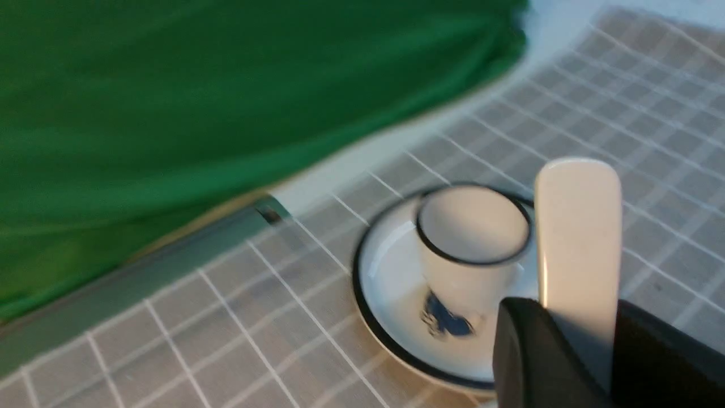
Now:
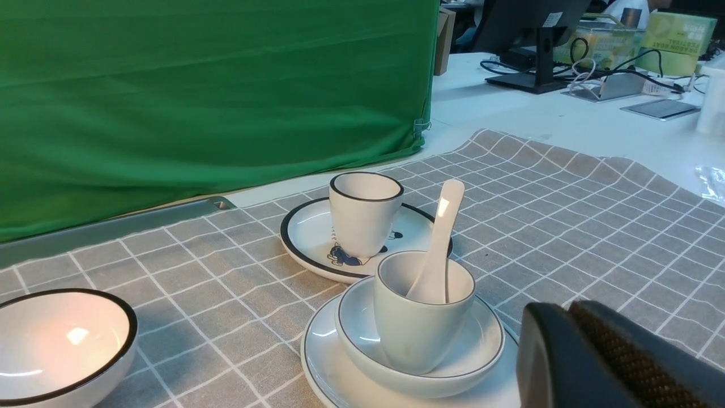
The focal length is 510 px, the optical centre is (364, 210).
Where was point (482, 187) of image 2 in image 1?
[626, 128]
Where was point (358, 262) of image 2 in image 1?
[466, 326]
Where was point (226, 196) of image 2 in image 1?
[274, 192]
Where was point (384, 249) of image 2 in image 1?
hidden
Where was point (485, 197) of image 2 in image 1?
[629, 147]
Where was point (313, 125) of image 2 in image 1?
[378, 71]
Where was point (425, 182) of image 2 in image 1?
[540, 127]
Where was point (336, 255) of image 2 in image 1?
[433, 313]
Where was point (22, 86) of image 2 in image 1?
out of view
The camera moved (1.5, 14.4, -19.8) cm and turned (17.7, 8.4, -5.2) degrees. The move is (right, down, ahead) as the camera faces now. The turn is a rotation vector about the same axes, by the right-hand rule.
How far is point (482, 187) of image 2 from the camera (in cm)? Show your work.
In image 1: (626, 128)
Lens distortion: small
Corrected for the turn = (626, 128) rotated by (-17.7, -8.4, 5.2) degrees = (537, 307)
Disparity in y = 307 - 187 = 120 px
Pixels from centre = 307 - 210 = 97 px
Depth = (focal length * move down - pixels from centre * move ahead) / disparity = (510 * 14.4 - 97 * (-19.8)) / 120 = (7344 - (-1920.6)) / 120 = 9264.6 / 120 = 77.2 cm
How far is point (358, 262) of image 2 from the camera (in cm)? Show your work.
In image 1: (466, 326)
Lens distortion: small
Corrected for the turn = (466, 326) rotated by (-17.7, -8.4, 5.2) degrees = (378, 513)
Disparity in y = 513 - 262 = 251 px
Pixels from centre = 513 - 210 = 303 px
Depth = (focal length * move down - pixels from centre * move ahead) / disparity = (510 * 14.4 - 303 * (-19.8)) / 251 = (7344 - (-5999.4)) / 251 = 13343.4 / 251 = 53.2 cm
